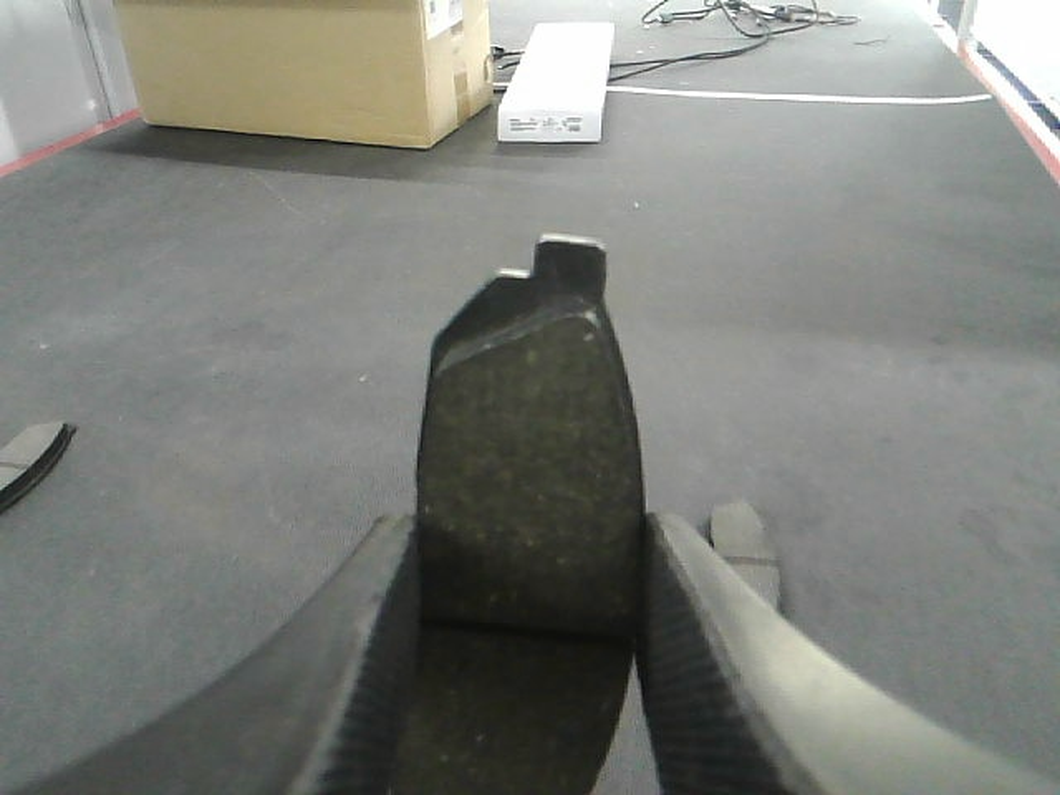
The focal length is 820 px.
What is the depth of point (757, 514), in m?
0.491
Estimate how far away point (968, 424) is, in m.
0.562
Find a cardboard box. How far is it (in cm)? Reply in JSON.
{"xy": [391, 73], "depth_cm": 105.3}
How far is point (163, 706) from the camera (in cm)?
39.4
